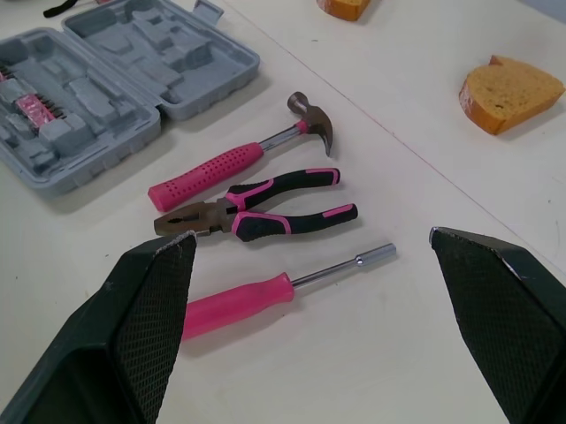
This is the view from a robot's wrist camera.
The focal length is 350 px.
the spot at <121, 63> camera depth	360 mm
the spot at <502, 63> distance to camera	384 mm
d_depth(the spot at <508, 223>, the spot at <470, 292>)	209 mm
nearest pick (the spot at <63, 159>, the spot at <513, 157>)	the spot at <63, 159>
